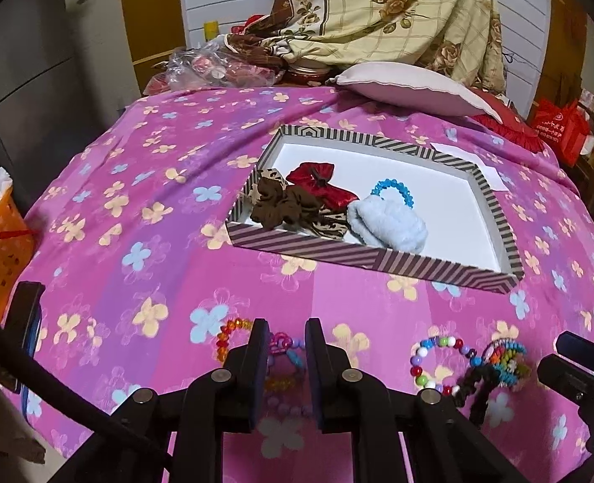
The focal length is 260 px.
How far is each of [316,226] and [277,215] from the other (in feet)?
0.199

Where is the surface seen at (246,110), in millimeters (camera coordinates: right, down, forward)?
(-113, -302, 529)

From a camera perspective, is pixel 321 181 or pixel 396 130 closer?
pixel 321 181

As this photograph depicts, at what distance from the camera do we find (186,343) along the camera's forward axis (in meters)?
0.198

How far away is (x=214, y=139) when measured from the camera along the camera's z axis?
1.431 ft

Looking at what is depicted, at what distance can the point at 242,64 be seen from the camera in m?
0.722

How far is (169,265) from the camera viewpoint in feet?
0.822

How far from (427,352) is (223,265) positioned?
21.4cm

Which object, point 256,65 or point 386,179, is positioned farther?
point 256,65

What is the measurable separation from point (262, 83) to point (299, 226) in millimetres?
634

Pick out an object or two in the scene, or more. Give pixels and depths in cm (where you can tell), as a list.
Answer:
- blue beaded bracelet (393, 190)
- multicoloured beaded bracelet (439, 364)
- red bow (322, 185): 29.6 cm
- pink flowered bedspread (141, 188): 32.2 cm
- pale blue fluffy scrunchie (388, 228): 23.7 cm
- brown scrunchie (284, 207): 23.3 cm

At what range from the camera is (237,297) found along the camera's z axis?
230mm

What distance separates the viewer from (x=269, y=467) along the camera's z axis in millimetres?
134

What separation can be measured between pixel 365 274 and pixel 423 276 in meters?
0.062

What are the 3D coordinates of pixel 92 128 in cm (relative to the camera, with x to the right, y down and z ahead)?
(-114.9, -67.9, 101.9)

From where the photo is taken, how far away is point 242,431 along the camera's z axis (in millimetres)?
62

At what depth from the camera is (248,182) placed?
0.282 meters

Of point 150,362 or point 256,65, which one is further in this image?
point 256,65
